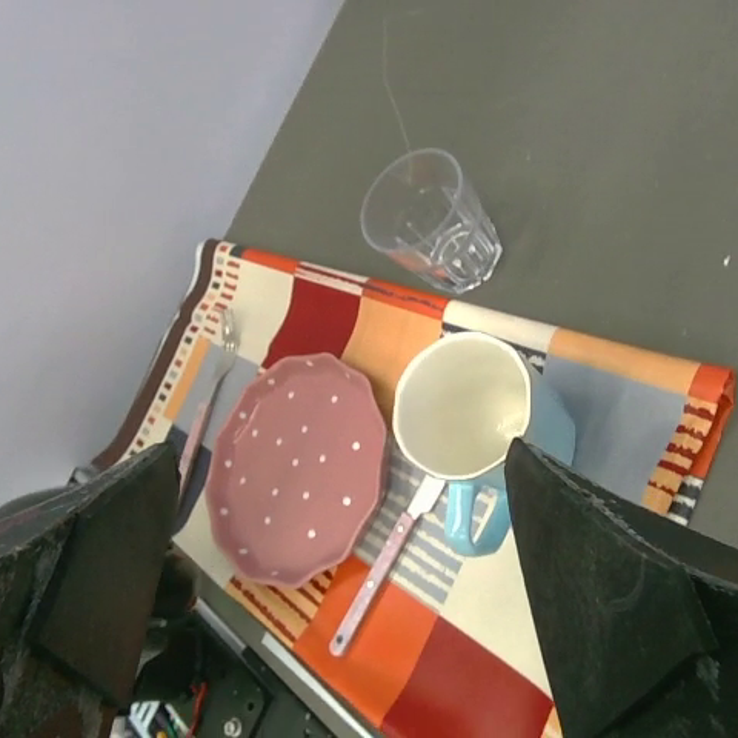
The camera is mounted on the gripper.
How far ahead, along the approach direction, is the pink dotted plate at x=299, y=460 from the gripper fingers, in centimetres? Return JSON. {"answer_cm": 19.4}
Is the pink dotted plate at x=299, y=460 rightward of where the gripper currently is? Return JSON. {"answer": false}
